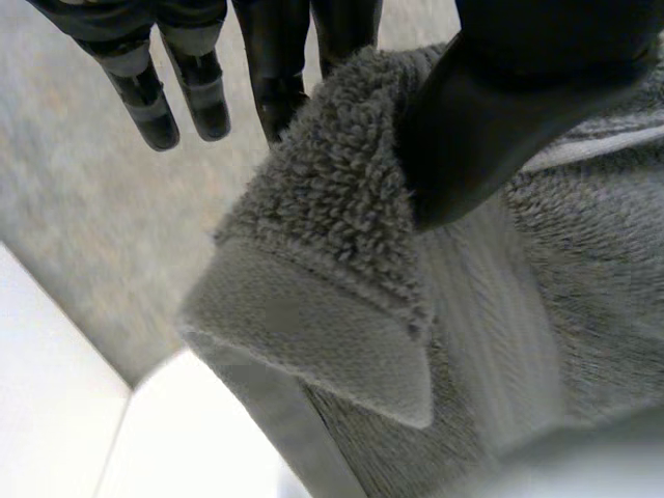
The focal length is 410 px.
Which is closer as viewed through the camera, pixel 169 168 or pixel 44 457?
pixel 44 457

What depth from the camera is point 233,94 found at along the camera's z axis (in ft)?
2.103

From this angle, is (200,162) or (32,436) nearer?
(32,436)

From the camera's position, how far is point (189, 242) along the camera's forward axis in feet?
2.145

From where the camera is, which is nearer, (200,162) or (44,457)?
(44,457)

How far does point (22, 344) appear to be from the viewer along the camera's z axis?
471 millimetres

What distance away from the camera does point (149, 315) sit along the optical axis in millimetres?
653

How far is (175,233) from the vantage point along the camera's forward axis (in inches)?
25.43

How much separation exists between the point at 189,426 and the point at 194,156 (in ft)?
1.304

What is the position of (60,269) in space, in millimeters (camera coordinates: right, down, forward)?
(-407, 25, 603)

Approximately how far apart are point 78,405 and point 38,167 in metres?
0.336

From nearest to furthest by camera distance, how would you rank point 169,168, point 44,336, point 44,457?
point 44,457, point 44,336, point 169,168

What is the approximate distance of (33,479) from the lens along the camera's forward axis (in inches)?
14.46

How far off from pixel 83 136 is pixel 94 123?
2.4 cm

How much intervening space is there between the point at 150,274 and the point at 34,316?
0.162 metres

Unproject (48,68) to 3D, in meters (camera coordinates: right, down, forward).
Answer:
(-0.395, -0.255, 0.560)

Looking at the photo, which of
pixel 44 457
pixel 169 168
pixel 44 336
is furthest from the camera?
pixel 169 168

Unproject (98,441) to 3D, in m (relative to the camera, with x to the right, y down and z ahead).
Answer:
(-0.281, 0.226, 0.482)

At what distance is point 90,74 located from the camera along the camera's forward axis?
57.6cm

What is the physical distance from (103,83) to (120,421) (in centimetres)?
47.8

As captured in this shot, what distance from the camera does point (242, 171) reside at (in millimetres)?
663

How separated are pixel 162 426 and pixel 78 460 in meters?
0.086

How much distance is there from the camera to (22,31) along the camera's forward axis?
545 millimetres
